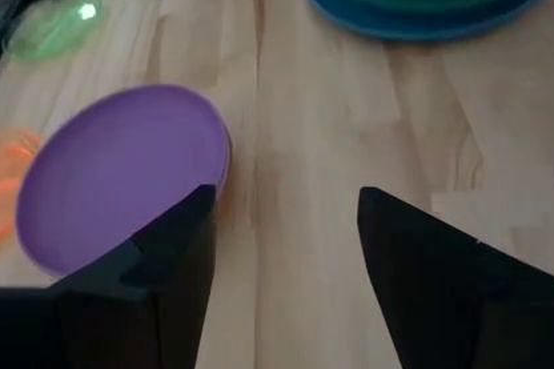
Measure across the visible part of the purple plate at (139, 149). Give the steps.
Actual size ≈ 19.7 cm
Edge pixels: (16, 224), (218, 114)
Apparent size = √((218 − 16)² + (224 − 114)²) = 230 px
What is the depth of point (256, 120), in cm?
42.9
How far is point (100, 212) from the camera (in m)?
0.380
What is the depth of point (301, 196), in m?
0.362
